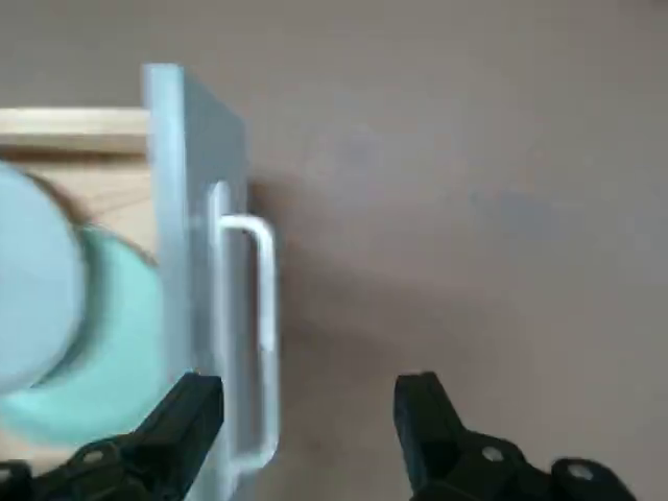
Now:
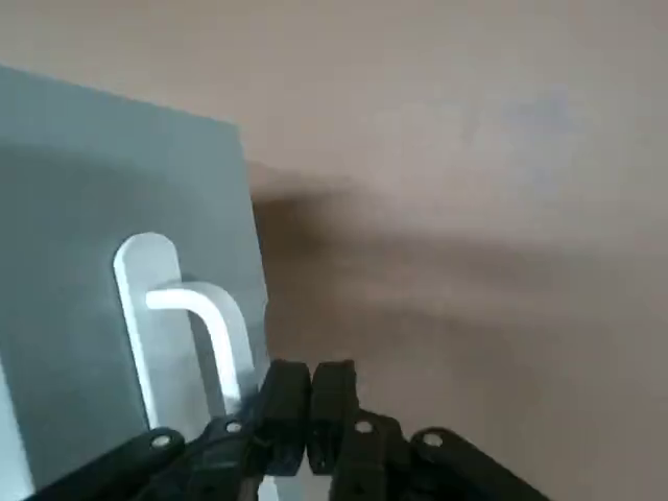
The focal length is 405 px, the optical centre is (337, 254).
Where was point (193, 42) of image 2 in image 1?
[92, 41]
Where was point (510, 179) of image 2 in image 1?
[324, 194]
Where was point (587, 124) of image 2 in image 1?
[373, 167]
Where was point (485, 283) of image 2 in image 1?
[302, 265]
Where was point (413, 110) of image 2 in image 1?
[265, 135]
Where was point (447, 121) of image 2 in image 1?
[287, 148]
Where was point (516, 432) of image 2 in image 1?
[313, 375]
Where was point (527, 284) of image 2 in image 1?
[329, 268]
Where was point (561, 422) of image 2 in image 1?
[343, 367]
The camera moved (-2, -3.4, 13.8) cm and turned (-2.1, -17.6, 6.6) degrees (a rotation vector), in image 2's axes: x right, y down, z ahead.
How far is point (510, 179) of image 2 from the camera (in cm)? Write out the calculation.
In image 1: (324, 194)
Lens distortion: small
With the camera's turn undone = (324, 194) rotated by (2.1, 17.6, -6.6) degrees = (443, 171)
Parallax in x = 443 - 510 = -67 px
Pixels from centre = 443 - 337 = 106 px
Depth = (focal length * move right - pixels from centre * move ahead) / parallax = (405 * (-2) - 106 * 13.8) / (-67) = (-810 - 1462.8) / (-67) = -2272.8 / (-67) = 33.9 cm
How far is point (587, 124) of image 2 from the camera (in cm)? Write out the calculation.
In image 1: (373, 167)
Lens distortion: small
With the camera's turn undone = (373, 167) rotated by (2.1, 17.6, -6.6) degrees = (494, 133)
Parallax in x = 494 - 587 = -93 px
Pixels from centre = 494 - 337 = 157 px
Depth = (focal length * move right - pixels from centre * move ahead) / parallax = (405 * (-2) - 157 * 13.8) / (-93) = (-810 - 2166.6) / (-93) = -2976.6 / (-93) = 32.0 cm
